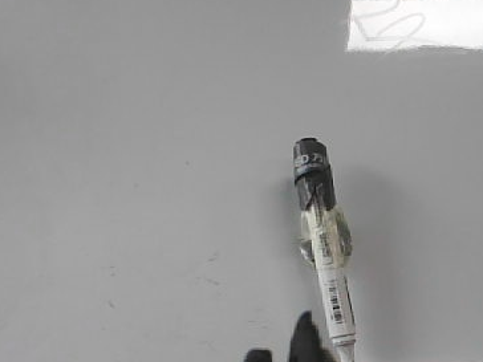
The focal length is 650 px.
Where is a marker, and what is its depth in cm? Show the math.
Pixel: (324, 240)
Edges: (317, 141), (334, 348)
Apparent size = sqrt((334 - 317)^2 + (348 - 141)^2) = 208 px
Real size: about 11.3 cm
Depth = focal length * real size / apparent size = 650 * 11.3 / 208 = 35.3 cm
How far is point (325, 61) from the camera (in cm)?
40.3
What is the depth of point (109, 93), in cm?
39.4
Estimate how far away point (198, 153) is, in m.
0.386
